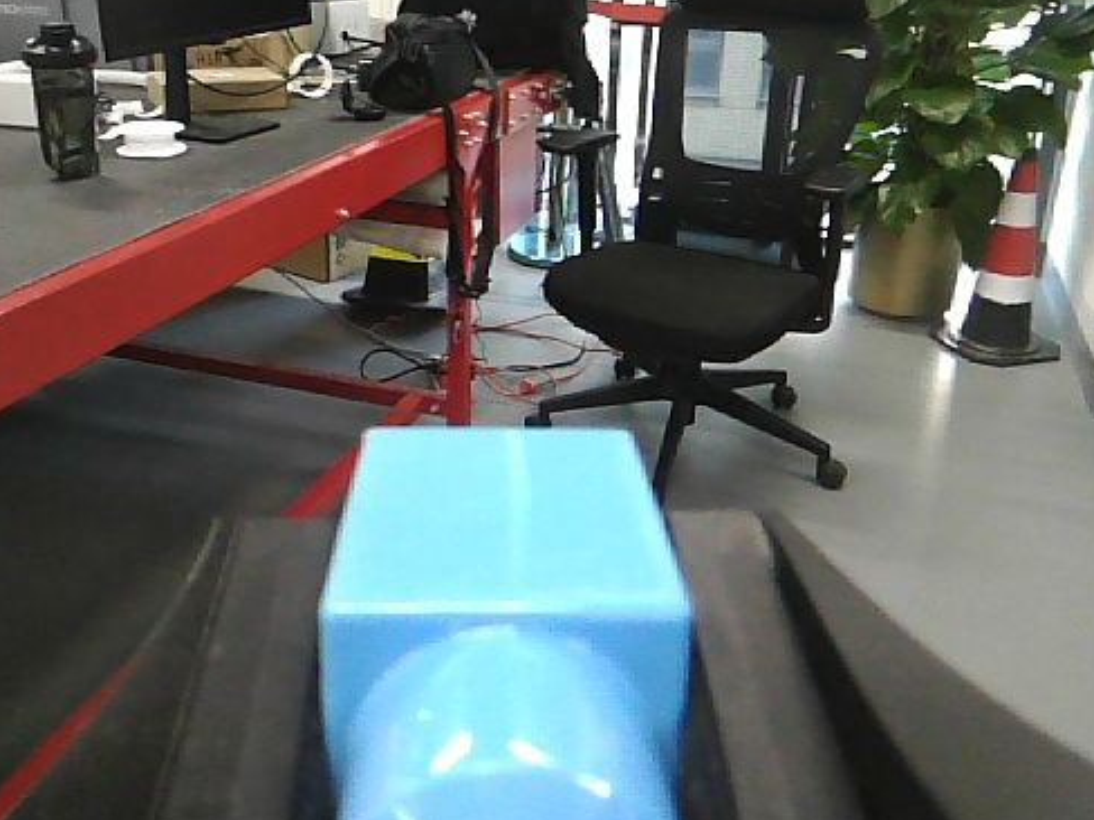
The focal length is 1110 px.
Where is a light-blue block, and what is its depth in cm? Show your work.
Location: (507, 606)
Endpoints: (321, 648), (689, 648)
Size in pixels = 689 - 321 = 368 px
Actual size ≈ 2.9 cm
Depth = focal length * actual size / size in pixels = 1110 * 2.9 / 368 = 8.7 cm
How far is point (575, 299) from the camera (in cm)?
209.2
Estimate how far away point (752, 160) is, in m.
2.320
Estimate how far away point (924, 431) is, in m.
2.402
